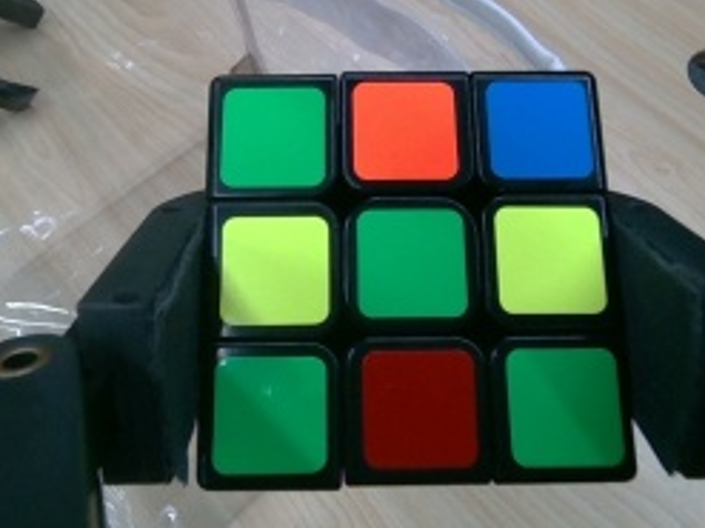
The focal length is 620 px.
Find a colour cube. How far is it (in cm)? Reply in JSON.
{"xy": [415, 352], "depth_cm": 8.3}
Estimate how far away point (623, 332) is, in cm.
8.3
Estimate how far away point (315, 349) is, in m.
0.083
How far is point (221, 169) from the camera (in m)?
0.090
